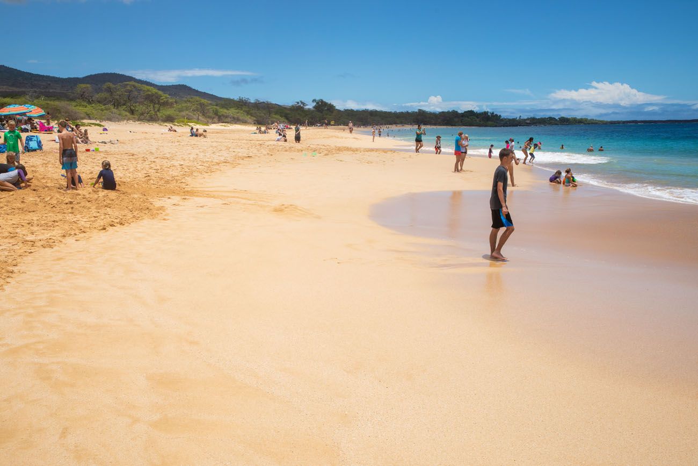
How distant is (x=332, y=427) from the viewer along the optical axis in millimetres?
2857

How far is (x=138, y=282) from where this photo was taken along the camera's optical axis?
5.18 meters

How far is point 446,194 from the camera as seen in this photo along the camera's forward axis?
1318 centimetres

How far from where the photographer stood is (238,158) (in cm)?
1948

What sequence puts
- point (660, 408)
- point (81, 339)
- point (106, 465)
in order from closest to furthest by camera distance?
point (106, 465), point (660, 408), point (81, 339)

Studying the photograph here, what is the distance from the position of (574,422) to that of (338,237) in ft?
17.0

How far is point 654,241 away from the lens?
8031 mm

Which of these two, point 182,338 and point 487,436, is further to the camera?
point 182,338

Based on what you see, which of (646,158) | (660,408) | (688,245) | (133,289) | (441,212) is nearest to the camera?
(660,408)

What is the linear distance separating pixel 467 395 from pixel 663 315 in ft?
9.36

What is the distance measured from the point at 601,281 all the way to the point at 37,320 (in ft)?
20.9

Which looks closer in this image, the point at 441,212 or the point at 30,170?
the point at 441,212

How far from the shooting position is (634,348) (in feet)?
12.8

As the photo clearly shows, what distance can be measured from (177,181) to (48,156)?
739 cm

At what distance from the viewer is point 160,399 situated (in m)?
3.05

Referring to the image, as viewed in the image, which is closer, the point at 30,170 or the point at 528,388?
the point at 528,388

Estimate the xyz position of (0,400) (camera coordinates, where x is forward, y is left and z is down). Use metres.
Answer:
(2.92, 2.32, 1.12)

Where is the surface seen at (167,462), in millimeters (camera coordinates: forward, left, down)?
(2527, 1049, 1323)

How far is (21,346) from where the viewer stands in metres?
3.61

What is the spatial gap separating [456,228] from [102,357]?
22.6ft

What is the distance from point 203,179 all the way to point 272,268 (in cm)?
869

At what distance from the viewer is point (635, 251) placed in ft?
24.1

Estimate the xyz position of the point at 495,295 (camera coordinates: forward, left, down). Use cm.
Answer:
(514, -172, 74)
